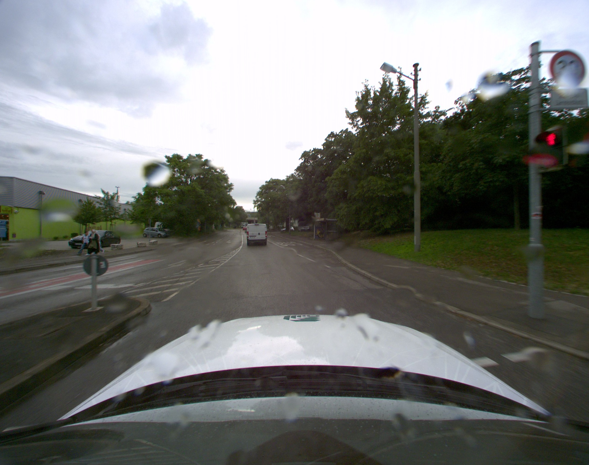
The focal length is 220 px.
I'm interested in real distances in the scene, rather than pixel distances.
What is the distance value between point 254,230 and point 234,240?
10.2m

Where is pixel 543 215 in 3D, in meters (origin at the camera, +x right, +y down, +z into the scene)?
(13.59, -0.85, 12.22)

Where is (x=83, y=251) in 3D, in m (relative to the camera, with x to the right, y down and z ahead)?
(-14.34, 1.35, 14.68)

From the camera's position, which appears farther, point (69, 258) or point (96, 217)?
point (96, 217)

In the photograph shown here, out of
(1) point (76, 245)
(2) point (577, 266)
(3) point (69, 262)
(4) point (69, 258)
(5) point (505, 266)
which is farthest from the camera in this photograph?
(1) point (76, 245)

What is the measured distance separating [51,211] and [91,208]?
6104 mm

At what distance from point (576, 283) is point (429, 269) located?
3.25 metres

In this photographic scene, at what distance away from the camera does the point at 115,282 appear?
24.8 feet

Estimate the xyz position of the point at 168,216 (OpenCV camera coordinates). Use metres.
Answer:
(-18.63, -2.04, 31.67)

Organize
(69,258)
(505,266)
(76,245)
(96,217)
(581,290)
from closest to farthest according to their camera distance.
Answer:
(581,290)
(505,266)
(69,258)
(76,245)
(96,217)

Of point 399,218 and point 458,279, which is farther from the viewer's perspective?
point 399,218

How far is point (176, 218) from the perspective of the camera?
3405 cm

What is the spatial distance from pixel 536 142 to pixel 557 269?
4.43 meters

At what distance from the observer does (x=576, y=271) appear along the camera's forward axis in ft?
17.6

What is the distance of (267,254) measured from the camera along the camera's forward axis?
14.6 m

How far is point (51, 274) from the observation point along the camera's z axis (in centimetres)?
923

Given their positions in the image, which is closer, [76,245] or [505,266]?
[505,266]

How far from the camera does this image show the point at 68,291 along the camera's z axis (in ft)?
21.4

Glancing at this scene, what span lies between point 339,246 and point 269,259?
764 cm

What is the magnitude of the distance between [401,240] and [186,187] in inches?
1152

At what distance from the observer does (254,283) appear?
266 inches

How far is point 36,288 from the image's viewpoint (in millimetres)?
6789

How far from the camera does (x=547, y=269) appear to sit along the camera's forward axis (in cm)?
586
